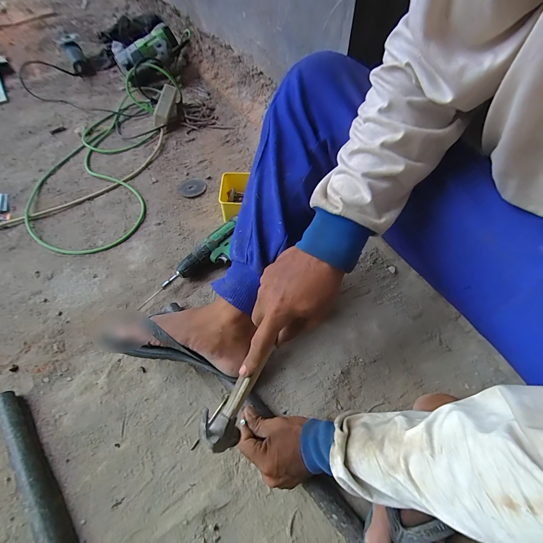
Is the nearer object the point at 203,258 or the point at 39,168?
the point at 203,258

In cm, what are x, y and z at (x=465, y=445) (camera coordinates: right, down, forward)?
(16.4, 14.7, 23.9)

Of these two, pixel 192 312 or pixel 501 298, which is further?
pixel 192 312

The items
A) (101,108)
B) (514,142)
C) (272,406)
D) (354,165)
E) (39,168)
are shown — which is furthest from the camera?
(101,108)

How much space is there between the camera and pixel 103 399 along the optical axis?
491mm

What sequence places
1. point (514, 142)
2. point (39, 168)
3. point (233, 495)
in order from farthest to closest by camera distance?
point (39, 168), point (233, 495), point (514, 142)

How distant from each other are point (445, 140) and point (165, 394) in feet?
1.79

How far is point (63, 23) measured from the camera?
141.8 centimetres

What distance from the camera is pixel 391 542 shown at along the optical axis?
34.0cm

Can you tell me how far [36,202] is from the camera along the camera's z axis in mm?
757

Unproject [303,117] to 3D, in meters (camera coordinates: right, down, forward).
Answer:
(0.046, -0.219, 0.402)

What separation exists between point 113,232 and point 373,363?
0.65 meters

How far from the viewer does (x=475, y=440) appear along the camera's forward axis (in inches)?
9.13

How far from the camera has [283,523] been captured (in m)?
0.39

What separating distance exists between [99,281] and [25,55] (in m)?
1.39

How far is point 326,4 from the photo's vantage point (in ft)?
1.53

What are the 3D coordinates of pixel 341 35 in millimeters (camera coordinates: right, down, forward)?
(117, -395, 474)

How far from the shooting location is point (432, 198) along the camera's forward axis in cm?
35.8

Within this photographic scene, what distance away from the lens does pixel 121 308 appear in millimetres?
585

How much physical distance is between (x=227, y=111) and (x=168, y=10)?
0.58m

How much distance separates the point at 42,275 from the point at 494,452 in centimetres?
80.5

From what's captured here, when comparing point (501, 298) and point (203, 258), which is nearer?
point (501, 298)

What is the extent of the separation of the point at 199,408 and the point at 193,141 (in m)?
0.78
